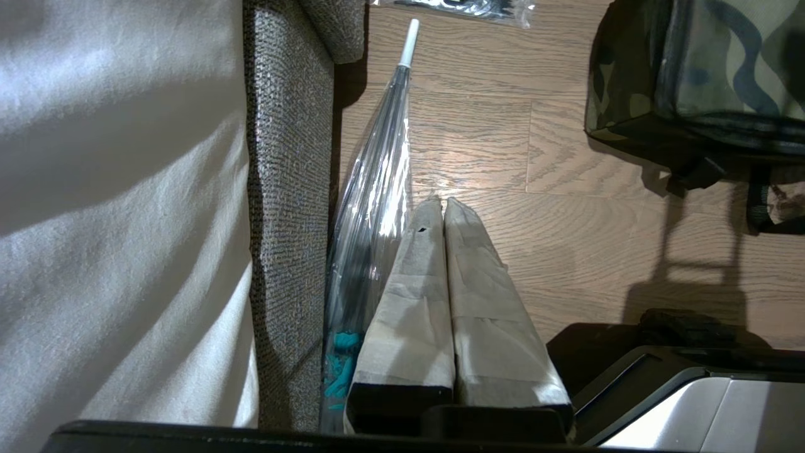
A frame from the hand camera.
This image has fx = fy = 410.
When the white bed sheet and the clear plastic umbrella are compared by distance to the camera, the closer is the white bed sheet.
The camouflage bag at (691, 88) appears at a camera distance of 38.4cm.
